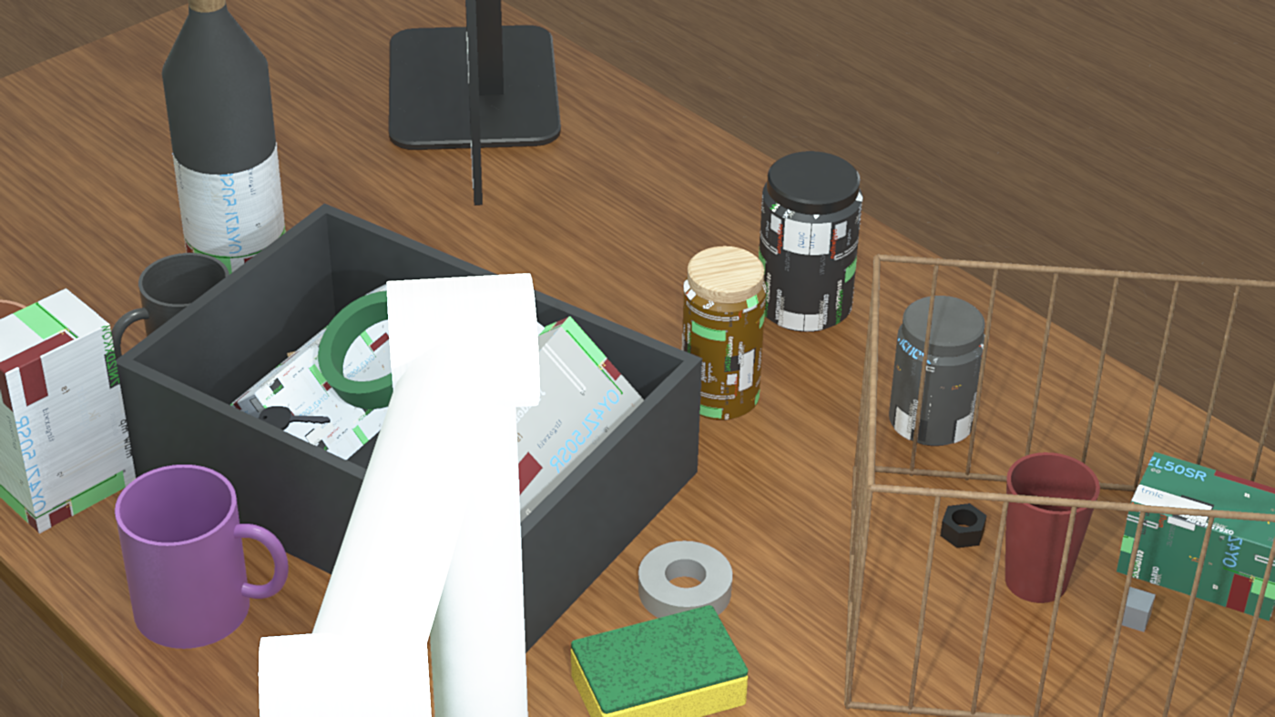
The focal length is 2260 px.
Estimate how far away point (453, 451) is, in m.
1.188
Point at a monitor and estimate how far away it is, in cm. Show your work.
Position in the image: (443, 86)
Opposite edges: (389, 102), (557, 102)
Size in pixels = 557 - 389 = 168 px
Physical size ≈ 16.9 cm
Depth = focal length * physical size / size in pixels = 2260 * 16.9 / 168 = 227.3 cm
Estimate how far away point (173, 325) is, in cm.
180.5
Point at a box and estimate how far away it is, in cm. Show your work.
Position in the image: (60, 412)
Opposite edges: (36, 302), (72, 515)
Size in pixels = sqrt((72 - 36)^2 + (515 - 302)^2) = 216 px
Physical size ≈ 17.7 cm
Depth = focal length * physical size / size in pixels = 2260 * 17.7 / 216 = 185.2 cm
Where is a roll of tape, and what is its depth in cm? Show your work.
Position in the image: (684, 565)
Opposite edges: (638, 579), (731, 579)
Size in pixels = 731 - 638 = 93 px
Physical size ≈ 7.1 cm
Depth = focal length * physical size / size in pixels = 2260 * 7.1 / 93 = 172.5 cm
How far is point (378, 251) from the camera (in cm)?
191.7
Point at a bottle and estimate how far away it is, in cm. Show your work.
Position in the image: (222, 137)
Opposite edges: (171, 140), (275, 130)
Size in pixels = sqrt((275 - 171)^2 + (140 - 130)^2) = 104 px
Physical size ≈ 8.6 cm
Depth = focal length * physical size / size in pixels = 2260 * 8.6 / 104 = 186.9 cm
